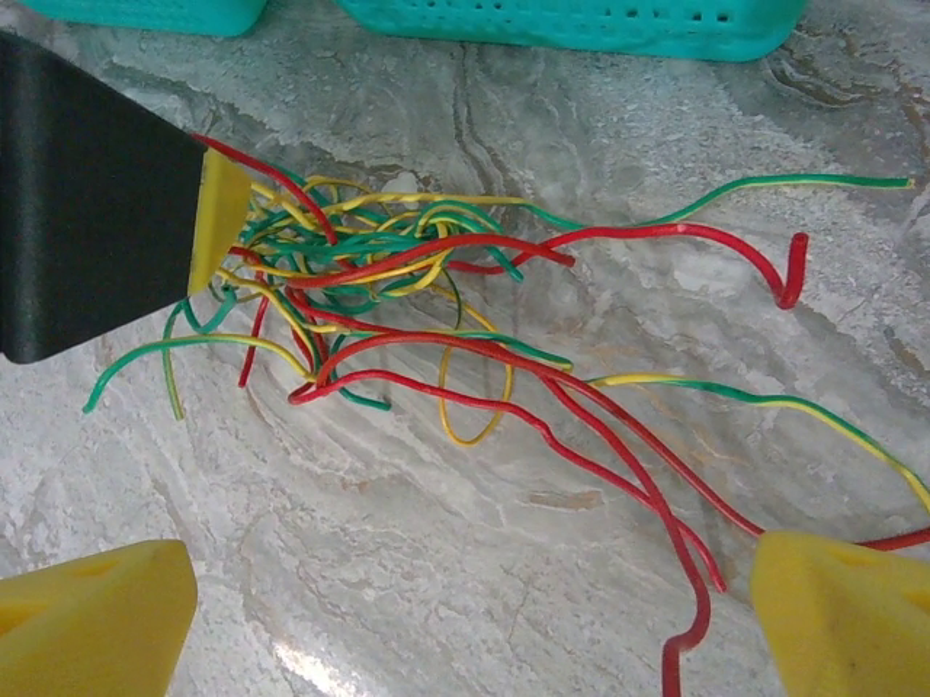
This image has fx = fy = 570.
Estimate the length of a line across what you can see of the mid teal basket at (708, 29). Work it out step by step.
Real size ≈ 18.1 cm
Edges: (371, 30), (791, 30)
Apparent size = 791 − 371 = 420 px
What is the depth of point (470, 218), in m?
0.181
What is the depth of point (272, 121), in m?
0.292
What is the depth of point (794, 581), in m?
0.084
